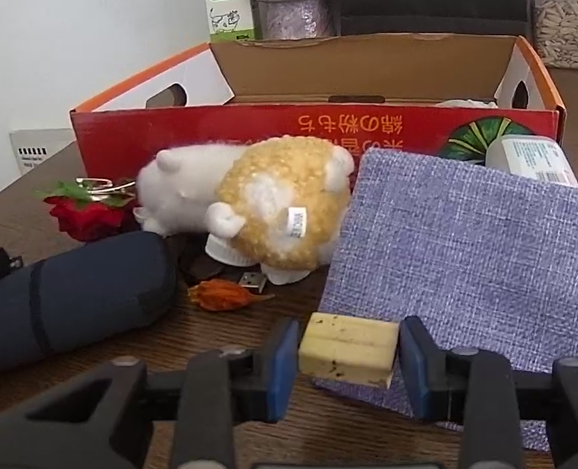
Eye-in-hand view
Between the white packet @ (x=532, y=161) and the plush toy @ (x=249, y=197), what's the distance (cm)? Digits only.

12.4

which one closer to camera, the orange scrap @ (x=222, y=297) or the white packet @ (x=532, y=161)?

white packet

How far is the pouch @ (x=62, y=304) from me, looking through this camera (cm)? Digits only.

22.6

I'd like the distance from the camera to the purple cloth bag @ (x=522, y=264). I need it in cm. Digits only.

16.1

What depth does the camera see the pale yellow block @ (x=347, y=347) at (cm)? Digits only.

13.4

